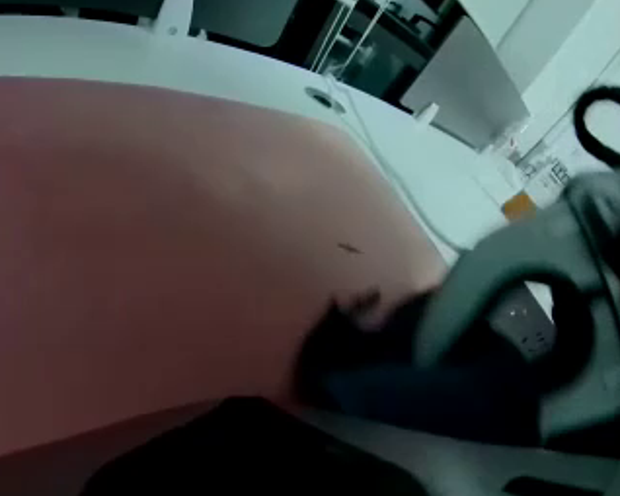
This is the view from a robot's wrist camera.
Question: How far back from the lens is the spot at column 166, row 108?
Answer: around 0.192 m

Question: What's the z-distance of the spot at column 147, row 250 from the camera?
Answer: around 0.117 m

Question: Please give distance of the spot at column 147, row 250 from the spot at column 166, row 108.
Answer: around 0.136 m

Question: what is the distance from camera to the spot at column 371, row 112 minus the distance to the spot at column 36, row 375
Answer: around 0.444 m

